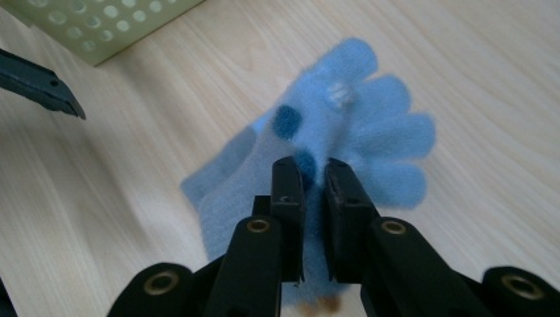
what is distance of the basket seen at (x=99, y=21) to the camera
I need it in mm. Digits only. 212
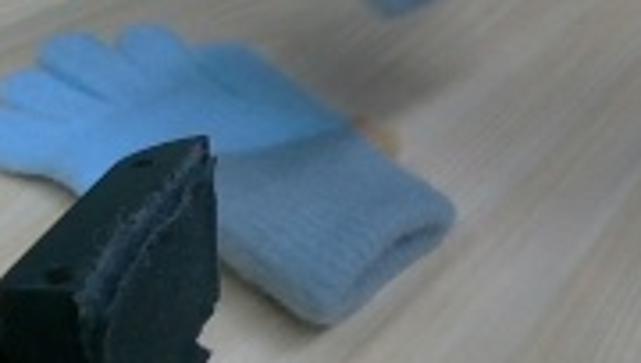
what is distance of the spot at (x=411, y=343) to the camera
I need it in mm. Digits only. 187
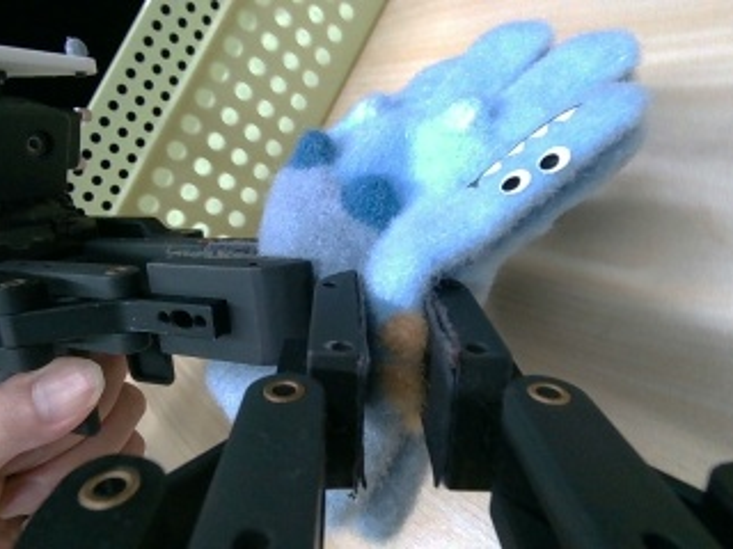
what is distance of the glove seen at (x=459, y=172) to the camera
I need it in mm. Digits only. 102
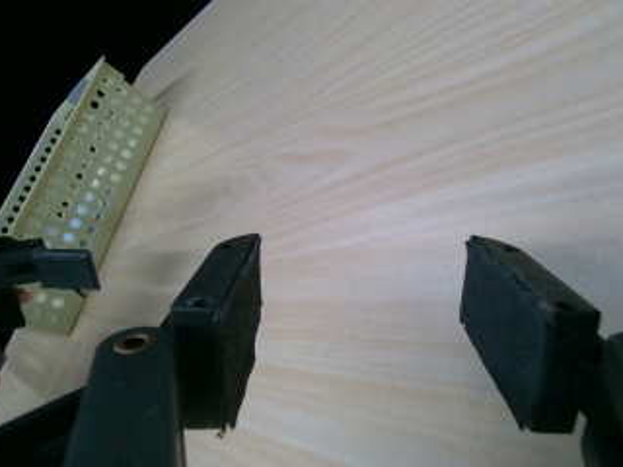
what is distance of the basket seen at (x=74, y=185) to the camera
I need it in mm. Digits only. 415
